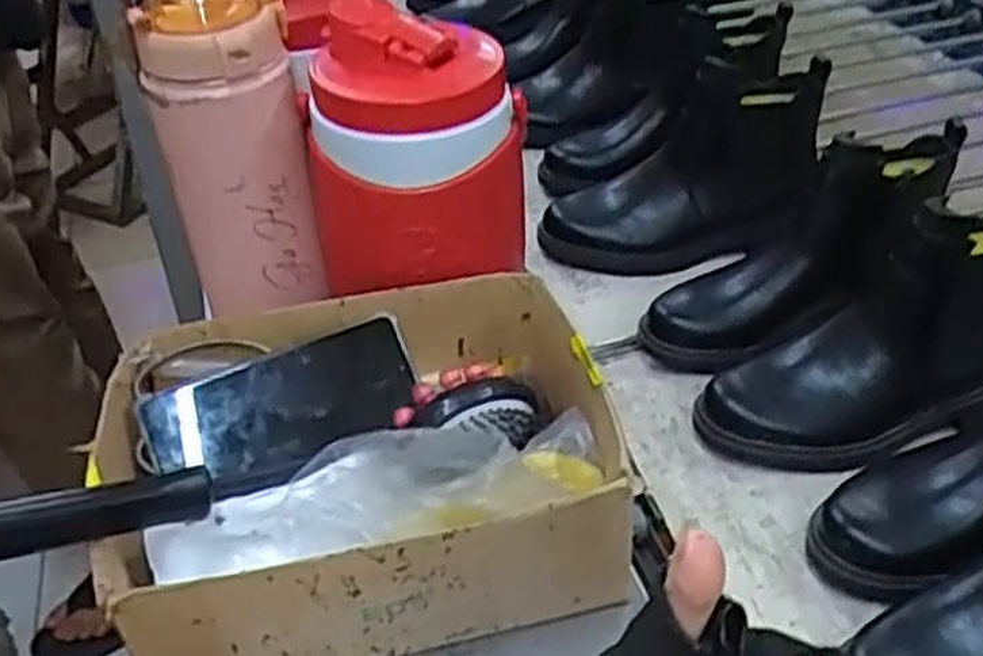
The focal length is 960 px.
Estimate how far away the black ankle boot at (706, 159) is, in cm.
84.1
